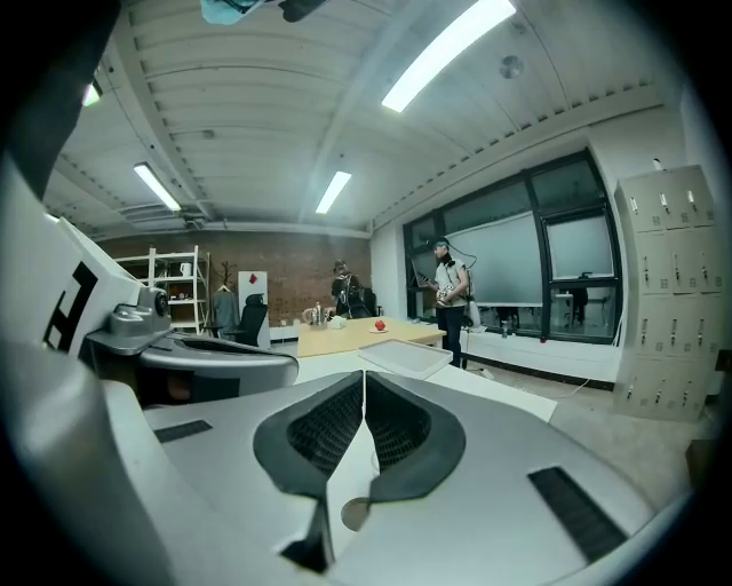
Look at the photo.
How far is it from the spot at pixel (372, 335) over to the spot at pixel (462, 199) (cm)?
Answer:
270.6 centimetres
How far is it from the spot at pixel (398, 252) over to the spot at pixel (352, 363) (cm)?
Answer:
323.9 centimetres
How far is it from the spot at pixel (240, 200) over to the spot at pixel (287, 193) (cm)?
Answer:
94.9 centimetres
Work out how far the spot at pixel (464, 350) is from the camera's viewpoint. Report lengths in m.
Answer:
2.269 metres
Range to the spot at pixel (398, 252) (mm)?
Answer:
3662 millimetres
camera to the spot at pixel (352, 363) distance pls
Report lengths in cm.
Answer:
70.9 centimetres
